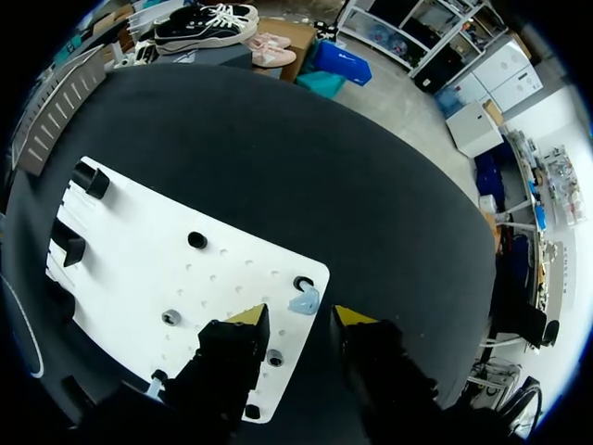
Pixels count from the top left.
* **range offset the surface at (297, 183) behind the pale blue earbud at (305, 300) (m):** 0.055
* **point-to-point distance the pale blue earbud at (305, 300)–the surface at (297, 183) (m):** 0.098
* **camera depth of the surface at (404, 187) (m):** 0.195
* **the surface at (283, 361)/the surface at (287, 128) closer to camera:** surface at (283, 361)
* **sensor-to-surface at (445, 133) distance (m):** 1.591
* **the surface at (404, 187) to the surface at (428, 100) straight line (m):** 2.706
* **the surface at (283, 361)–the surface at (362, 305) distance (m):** 0.082
